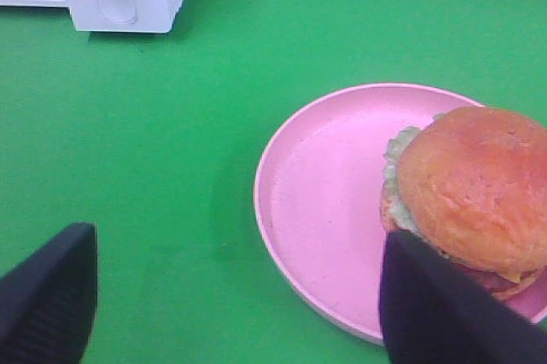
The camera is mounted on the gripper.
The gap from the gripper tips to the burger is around 22.5 centimetres.
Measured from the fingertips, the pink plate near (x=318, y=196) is 29.8 centimetres away.
